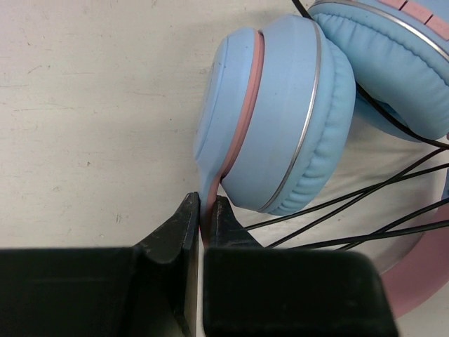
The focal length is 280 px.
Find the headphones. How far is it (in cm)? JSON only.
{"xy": [283, 98], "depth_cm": 9.6}
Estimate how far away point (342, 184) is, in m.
0.199
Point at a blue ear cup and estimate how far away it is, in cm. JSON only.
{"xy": [398, 56], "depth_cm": 10.3}
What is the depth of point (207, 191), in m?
0.121
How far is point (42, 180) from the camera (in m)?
0.200
